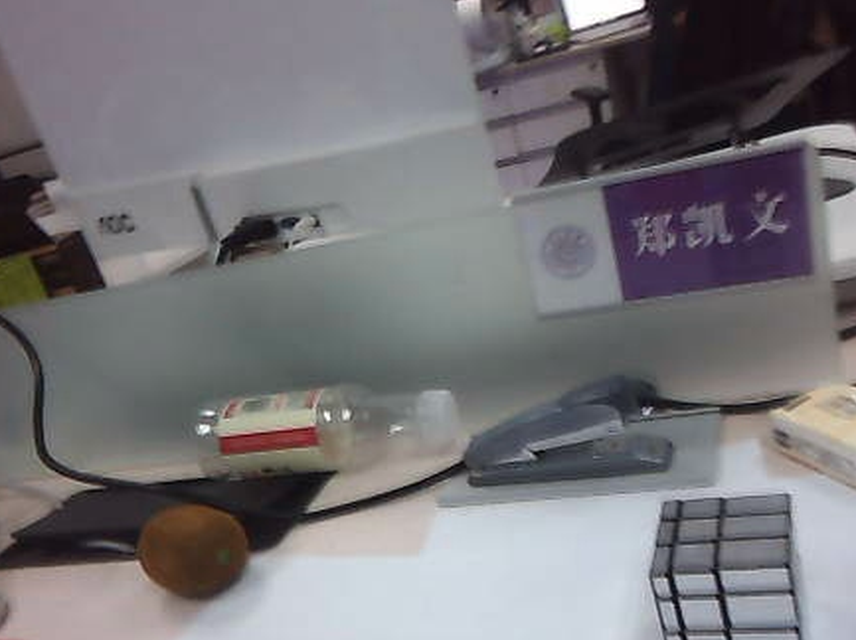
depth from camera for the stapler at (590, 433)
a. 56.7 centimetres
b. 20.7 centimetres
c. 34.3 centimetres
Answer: a
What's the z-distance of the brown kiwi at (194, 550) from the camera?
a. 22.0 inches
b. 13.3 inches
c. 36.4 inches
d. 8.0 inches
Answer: a
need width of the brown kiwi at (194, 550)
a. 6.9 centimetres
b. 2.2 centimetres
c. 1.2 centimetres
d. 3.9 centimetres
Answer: a
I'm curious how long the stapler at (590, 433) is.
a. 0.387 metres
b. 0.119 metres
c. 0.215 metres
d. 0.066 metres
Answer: b
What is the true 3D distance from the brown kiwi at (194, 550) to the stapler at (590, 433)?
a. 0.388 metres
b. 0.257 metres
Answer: b
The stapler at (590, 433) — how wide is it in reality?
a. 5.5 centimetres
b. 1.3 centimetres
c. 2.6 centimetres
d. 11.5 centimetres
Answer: a
